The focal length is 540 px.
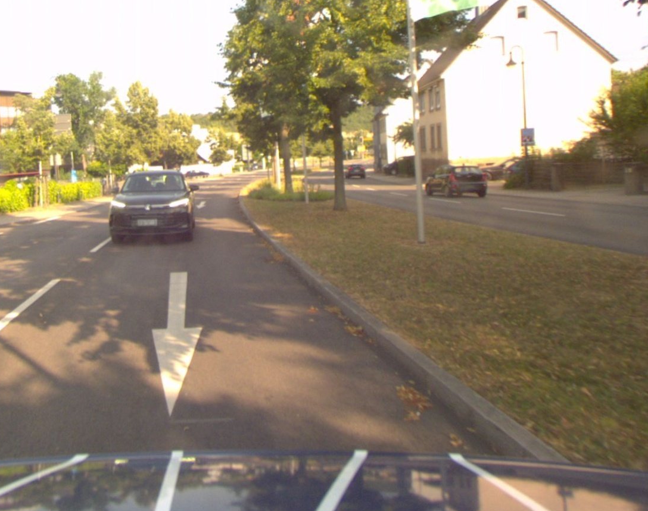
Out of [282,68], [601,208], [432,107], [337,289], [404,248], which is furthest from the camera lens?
[432,107]

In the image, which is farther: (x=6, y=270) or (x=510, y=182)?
(x=510, y=182)

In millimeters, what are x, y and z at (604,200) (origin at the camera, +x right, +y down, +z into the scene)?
(9409, -2172, 22533)

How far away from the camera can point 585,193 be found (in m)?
25.6

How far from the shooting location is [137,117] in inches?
1698

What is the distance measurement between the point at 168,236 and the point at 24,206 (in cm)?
1446

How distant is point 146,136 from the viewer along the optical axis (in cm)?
4333

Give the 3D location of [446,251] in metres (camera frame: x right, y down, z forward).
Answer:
(1.92, -0.13, 10.30)

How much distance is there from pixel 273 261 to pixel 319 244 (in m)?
1.42

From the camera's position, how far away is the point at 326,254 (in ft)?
32.8

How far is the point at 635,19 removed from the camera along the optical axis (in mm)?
5146

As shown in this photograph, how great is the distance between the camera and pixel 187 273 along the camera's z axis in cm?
869

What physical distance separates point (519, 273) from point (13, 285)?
721 cm

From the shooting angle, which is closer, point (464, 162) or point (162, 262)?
point (162, 262)

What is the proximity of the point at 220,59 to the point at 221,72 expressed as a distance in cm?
103

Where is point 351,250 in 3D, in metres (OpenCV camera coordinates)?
(0.36, -0.11, 10.29)

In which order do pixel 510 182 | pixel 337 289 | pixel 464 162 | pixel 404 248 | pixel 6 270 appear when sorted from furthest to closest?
pixel 464 162 > pixel 510 182 > pixel 404 248 > pixel 6 270 > pixel 337 289

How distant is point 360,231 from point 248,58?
595cm

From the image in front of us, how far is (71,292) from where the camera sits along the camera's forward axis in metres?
7.25

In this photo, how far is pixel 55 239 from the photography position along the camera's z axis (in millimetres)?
13063

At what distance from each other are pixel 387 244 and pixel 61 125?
71.7 ft

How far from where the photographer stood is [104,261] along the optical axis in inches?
384

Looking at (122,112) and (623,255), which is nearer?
(623,255)
